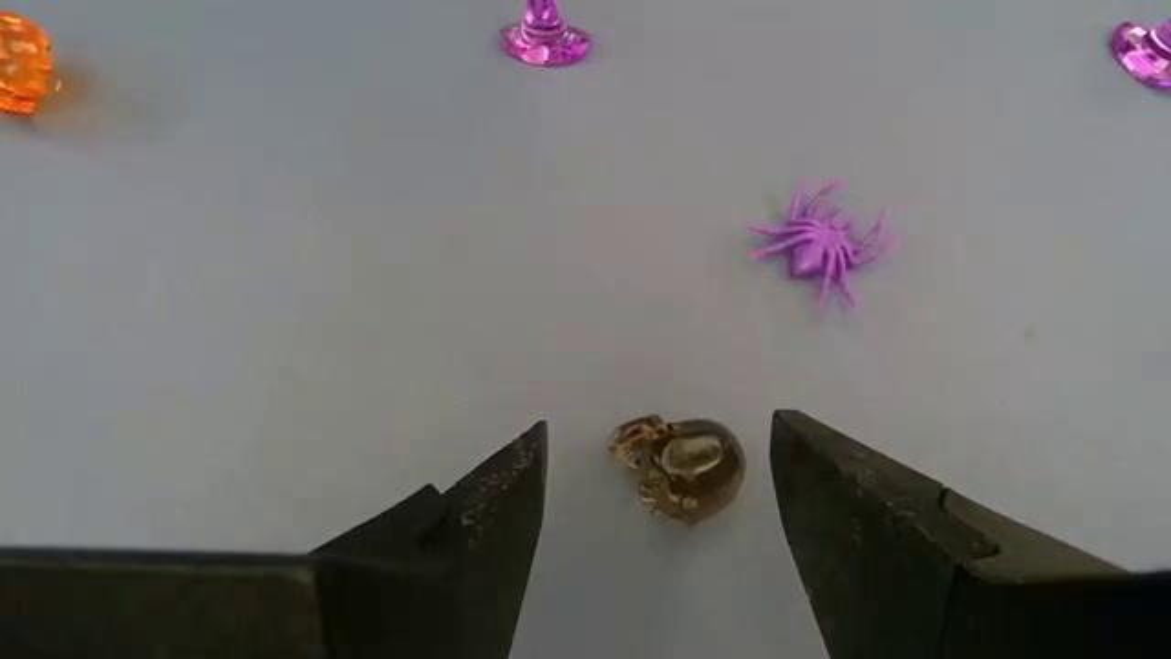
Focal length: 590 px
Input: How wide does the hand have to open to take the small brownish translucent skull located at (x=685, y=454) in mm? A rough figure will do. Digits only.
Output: 21
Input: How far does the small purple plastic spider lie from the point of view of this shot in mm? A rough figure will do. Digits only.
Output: 133
